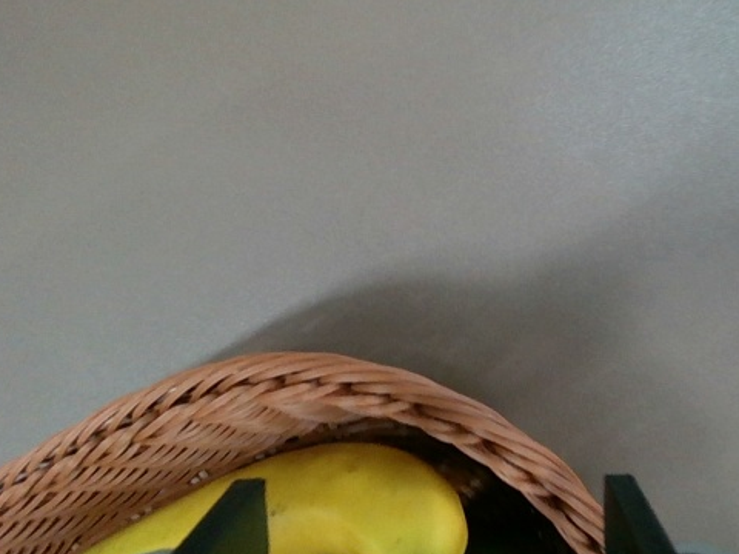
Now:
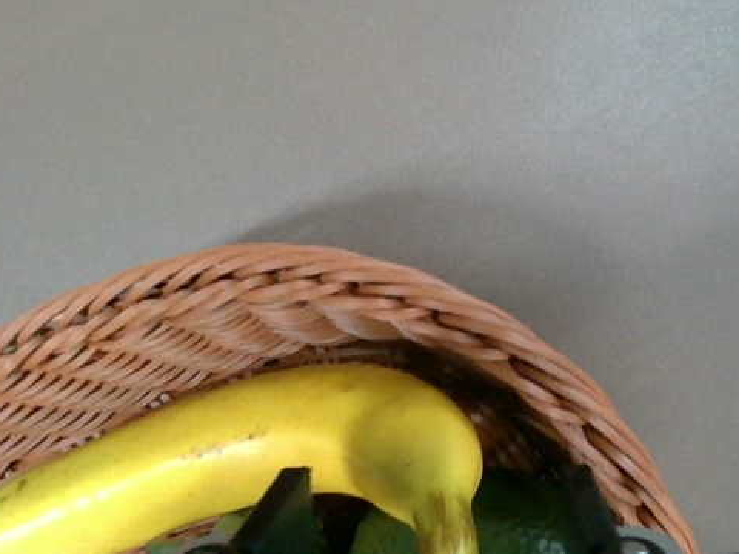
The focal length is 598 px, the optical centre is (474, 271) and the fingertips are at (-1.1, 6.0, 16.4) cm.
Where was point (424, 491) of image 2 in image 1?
out of view
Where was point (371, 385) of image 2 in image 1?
[370, 464]
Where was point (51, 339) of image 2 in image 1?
[105, 439]
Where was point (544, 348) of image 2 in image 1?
[514, 433]
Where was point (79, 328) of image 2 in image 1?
[126, 430]
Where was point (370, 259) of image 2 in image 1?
[361, 362]
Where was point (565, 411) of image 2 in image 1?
[536, 485]
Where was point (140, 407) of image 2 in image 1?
[183, 483]
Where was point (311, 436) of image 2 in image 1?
[322, 512]
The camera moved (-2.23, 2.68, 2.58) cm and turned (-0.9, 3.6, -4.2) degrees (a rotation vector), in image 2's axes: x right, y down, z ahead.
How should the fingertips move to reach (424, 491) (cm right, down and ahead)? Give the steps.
In image 1: out of view, so can't triangulate
Depth ~ 15.2 cm
Right of the camera = (x - centre x) * depth / focal length = (424 - 474) * 15.2 / 598 = -1.3 cm
Down from the camera = (y - centre y) * depth / focal length = (491 - 271) * 15.2 / 598 = 5.6 cm
Offset = (right, down, depth) - fingertips = (-1.3, 5.6, 15.2) - (-1.1, 6.0, 16.4) = (-0.2, -0.4, -1.2) cm
Between the fingers? yes
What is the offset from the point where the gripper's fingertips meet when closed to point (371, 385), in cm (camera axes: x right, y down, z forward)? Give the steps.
In image 1: (370, 464)
Lens distortion: small
With the camera's turn undone = (370, 464) rotated by (0.9, -3.6, 4.2) degrees = (318, 447)
Parallax in y = 447 - 385 = 62 px
Pixels from centre = 447 - 271 = 176 px
Depth = (focal length * move down - pixels from centre * move ahead) / parallax = (598 * 2.68 - 176 * 2.58) / 62 = (1602.64 - 454.08) / 62 = 1148.56 / 62 = 18.5 cm
Right of the camera = (x - centre x) * depth / focal length = (371 - 474) * 18.5 / 598 = -3.2 cm
Down from the camera = (y - centre y) * depth / focal length = (385 - 271) * 18.5 / 598 = 3.5 cm
Offset = (right, down, depth) - fingertips = (-3.2, 3.5, 18.5) - (-1.1, 6.0, 16.4) = (-2.1, -2.5, 2.1) cm
Between the fingers? no
